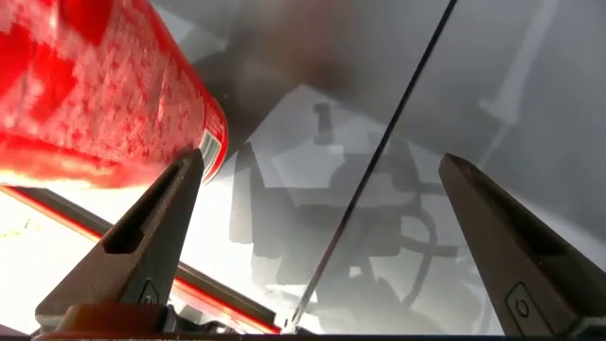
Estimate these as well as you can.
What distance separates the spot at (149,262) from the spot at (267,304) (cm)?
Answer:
10.7
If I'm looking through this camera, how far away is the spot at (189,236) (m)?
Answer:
0.175
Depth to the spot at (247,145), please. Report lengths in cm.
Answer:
18.7
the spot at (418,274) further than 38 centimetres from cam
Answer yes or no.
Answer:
no
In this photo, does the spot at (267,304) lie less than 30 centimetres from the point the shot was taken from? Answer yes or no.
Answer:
yes
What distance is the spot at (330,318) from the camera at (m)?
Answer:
0.169
